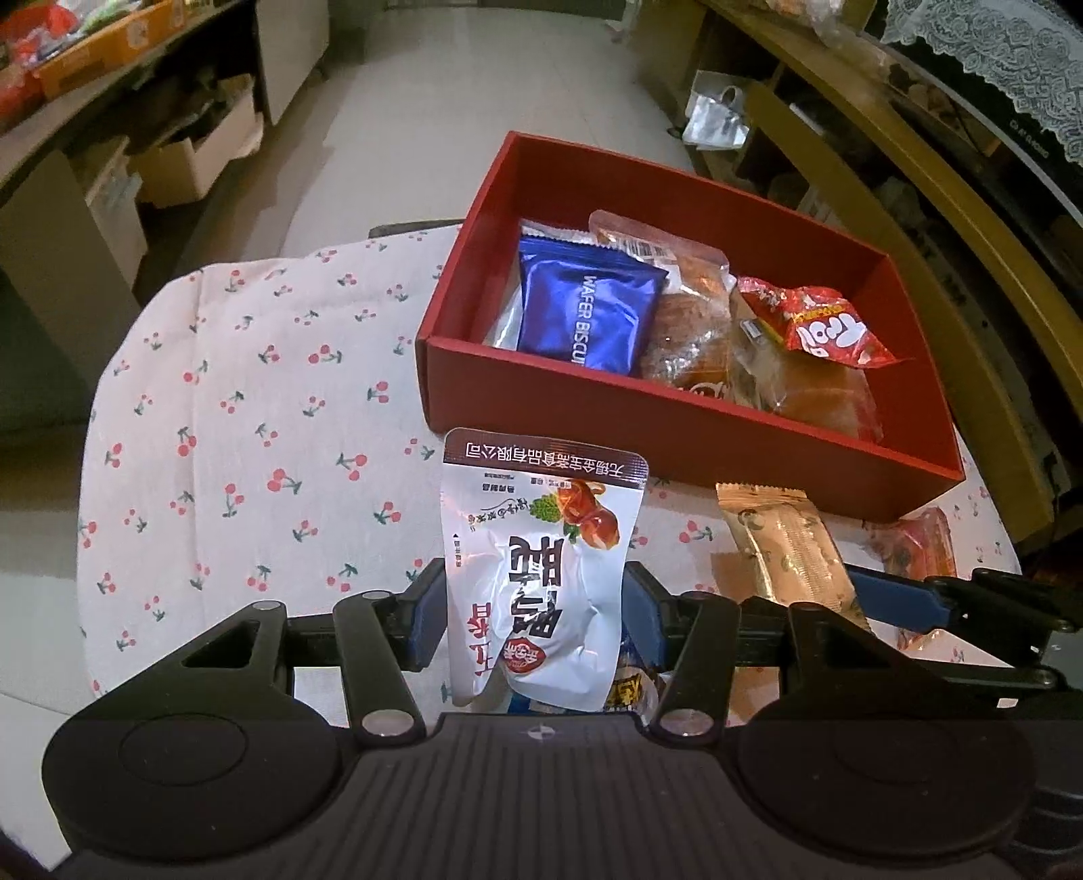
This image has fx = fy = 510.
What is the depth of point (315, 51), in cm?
86.2
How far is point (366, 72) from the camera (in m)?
1.083
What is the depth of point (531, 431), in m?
0.232
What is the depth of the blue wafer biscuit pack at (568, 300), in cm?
25.3
